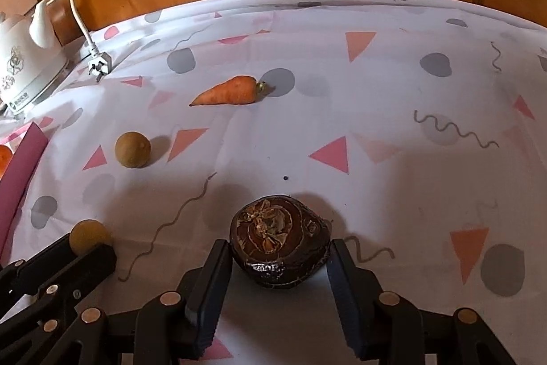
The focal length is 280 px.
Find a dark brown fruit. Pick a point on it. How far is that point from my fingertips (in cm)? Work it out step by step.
Where the fingertips would meet: pixel (279, 248), depth ≈ 12.9 cm
Dark brown fruit: pixel (278, 242), depth ≈ 10.7 cm
Ahead = object depth - fingertip depth = 10.7 - 12.9 = -2.2 cm
Right of the fingertips ≈ -0.1 cm
Down from the fingertips ≈ -0.9 cm
Total distance = √(ahead² + right² + down²) = √((-2.2)² + (-0.1)² + (-0.9)²) = 2.4 cm
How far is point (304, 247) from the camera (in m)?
0.11
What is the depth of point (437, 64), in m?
0.19
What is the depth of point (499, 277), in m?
0.10
